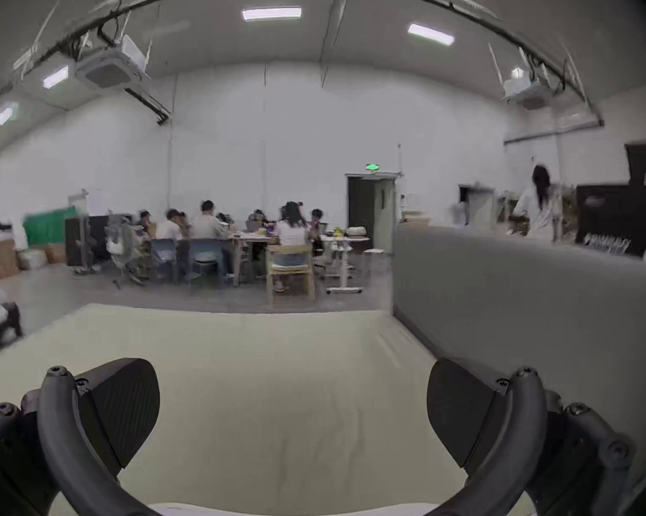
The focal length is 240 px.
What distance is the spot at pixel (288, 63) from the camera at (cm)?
513.9 cm.

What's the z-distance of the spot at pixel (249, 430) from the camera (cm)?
51.8 cm.

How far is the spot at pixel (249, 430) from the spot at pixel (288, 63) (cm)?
742.3 cm.

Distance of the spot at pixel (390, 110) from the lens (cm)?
583.8 cm.

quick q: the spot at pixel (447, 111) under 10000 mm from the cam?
Yes.

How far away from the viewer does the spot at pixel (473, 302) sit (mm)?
677 mm.

